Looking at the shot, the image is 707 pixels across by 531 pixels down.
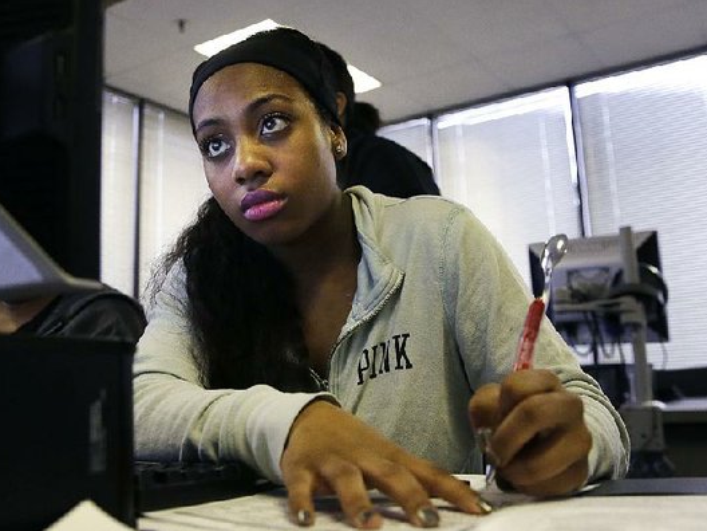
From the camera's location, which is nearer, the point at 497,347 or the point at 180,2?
the point at 497,347

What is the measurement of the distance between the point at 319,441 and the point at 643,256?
2402 mm

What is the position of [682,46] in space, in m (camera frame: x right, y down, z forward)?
(1.77, -1.18, 4.33)

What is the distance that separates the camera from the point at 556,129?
4.79m

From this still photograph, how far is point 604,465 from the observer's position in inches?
28.7

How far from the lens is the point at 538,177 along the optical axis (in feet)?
15.8

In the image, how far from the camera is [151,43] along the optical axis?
3809 mm

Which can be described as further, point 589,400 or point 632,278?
point 632,278

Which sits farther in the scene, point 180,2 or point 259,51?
point 180,2

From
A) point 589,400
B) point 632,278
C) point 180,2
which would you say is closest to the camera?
point 589,400

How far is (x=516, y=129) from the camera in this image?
490 cm

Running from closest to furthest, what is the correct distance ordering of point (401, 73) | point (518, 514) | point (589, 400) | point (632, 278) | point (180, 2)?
1. point (518, 514)
2. point (589, 400)
3. point (632, 278)
4. point (180, 2)
5. point (401, 73)

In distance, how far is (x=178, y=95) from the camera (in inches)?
176

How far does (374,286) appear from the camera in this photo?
100cm

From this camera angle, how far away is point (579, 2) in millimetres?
3695

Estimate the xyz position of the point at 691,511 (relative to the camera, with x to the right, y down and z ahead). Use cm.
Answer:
(22, 16, 52)

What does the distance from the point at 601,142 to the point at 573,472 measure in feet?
14.2

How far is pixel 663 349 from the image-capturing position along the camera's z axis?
4.37m

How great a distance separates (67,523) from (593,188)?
4.56m

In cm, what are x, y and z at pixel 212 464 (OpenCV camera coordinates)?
(-13, 18, 70)

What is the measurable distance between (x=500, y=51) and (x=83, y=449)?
160 inches

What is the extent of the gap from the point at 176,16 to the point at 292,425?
329 cm

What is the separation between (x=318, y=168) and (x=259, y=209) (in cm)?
11
